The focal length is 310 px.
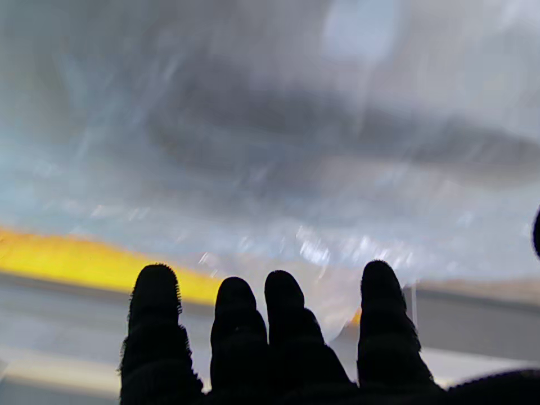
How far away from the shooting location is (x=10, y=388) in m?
0.39

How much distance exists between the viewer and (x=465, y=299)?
16.01 inches

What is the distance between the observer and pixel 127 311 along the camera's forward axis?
0.42 m

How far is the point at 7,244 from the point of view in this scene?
1.524ft

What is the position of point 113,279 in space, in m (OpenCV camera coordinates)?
(-0.210, 0.105, 0.442)

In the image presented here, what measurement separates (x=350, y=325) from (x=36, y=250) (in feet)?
1.47

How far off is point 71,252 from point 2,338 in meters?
0.12

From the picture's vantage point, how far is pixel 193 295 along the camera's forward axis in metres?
0.43

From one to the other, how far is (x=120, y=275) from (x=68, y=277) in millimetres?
69

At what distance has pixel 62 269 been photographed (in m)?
0.45

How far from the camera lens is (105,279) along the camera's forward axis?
0.44m

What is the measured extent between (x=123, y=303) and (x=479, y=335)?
479 mm

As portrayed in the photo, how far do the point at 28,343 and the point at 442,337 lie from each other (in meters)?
0.53

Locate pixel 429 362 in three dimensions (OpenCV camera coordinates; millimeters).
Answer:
(207, 207, 377)

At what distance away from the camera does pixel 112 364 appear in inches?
15.53

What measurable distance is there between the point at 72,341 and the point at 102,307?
4.9 cm

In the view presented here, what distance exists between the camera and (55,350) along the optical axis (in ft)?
1.34

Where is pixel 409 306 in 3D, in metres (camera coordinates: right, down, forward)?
(0.196, 0.146, 0.410)
